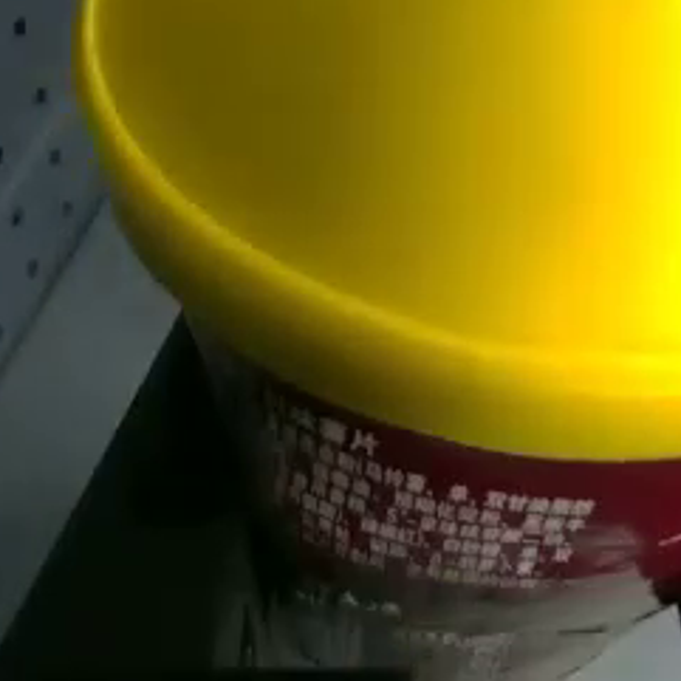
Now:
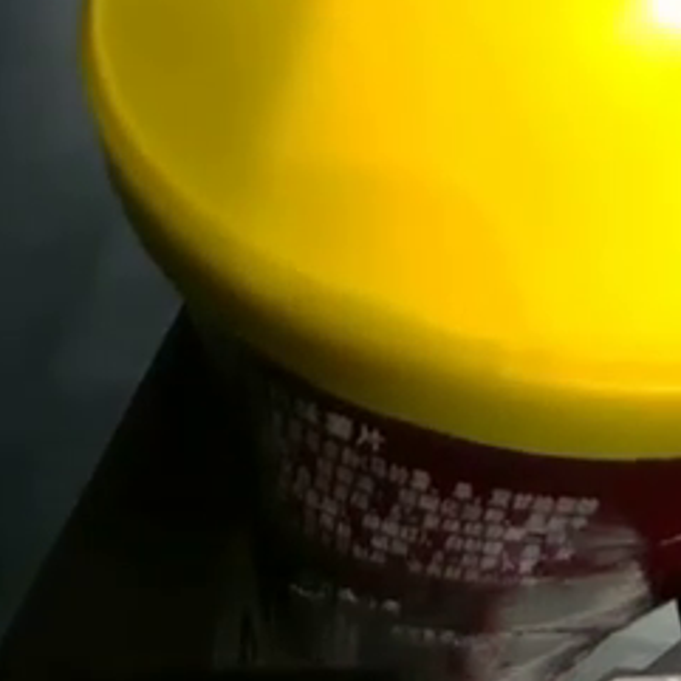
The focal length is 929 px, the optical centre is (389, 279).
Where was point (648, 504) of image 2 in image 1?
on the gripper
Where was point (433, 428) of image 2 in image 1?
on the gripper
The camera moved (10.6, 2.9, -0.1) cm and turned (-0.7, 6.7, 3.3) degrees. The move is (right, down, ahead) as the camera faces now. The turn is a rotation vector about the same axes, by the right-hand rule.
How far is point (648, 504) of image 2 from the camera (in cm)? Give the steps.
In image 1: it moves with the camera, so can't triangulate
Estimated depth ≈ 6.2 cm
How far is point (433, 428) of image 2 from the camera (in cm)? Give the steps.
In image 1: it moves with the camera, so can't triangulate
Estimated depth ≈ 5.3 cm
